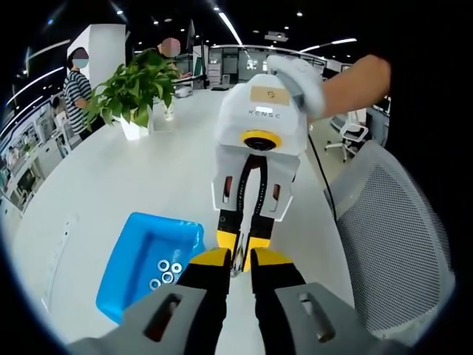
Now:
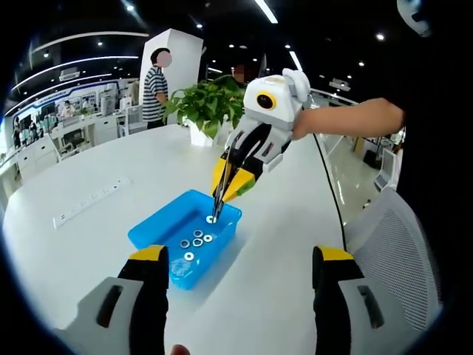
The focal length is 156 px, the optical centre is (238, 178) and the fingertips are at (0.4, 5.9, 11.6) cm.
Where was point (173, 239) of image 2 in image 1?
[141, 283]
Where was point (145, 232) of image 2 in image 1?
[110, 289]
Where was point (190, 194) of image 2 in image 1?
[136, 218]
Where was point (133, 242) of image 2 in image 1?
[104, 313]
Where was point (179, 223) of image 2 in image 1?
[139, 258]
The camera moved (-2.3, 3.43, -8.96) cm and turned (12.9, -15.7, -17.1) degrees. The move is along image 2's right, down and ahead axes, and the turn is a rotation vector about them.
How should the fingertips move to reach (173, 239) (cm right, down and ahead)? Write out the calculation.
In image 1: (141, 283)
Lens distortion: too large to triangulate
Depth by eye ≈ 25.0 cm
Right of the camera ≈ -11.9 cm
Down from the camera ≈ 11.1 cm
From the fingertips = (right, down, depth) - fingertips = (-11.9, 11.1, 25.0) - (0.4, 5.9, 11.6) = (-12.3, 5.2, 13.4) cm
Between the fingers? no
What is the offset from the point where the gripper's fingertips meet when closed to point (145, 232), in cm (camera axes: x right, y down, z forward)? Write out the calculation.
In image 1: (110, 289)
Lens distortion: too large to triangulate
Depth by eye ≈ 21.2 cm
Right of the camera ≈ -15.4 cm
Down from the camera ≈ 9.0 cm
From the fingertips = (right, down, depth) - fingertips = (-15.4, 9.0, 21.2) - (0.4, 5.9, 11.6) = (-15.8, 3.1, 9.6) cm
Between the fingers? no
